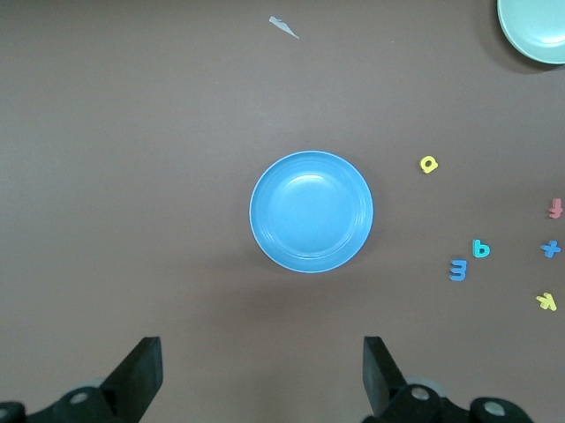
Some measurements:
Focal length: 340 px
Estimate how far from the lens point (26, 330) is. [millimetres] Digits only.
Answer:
595
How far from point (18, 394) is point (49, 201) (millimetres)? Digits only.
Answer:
357
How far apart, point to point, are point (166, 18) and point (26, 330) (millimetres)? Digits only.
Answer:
582
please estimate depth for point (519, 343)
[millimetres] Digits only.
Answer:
603
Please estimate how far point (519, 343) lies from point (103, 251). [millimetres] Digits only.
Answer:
745
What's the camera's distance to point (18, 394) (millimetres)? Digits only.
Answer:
609
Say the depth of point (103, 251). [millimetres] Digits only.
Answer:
579
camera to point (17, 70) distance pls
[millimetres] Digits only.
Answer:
542
